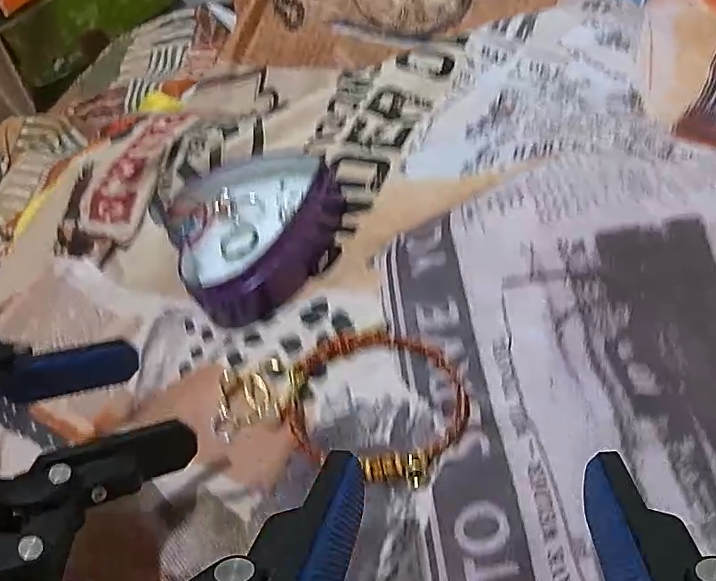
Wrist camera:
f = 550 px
Estimate the camera's range to the point at <243, 223>. 11.4 in
Judging from the image, how far is the point at <515, 277> from the point at <243, 223>? 6.1 in
Tell me the distance from the camera to the point at <710, 166>. 9.3 in
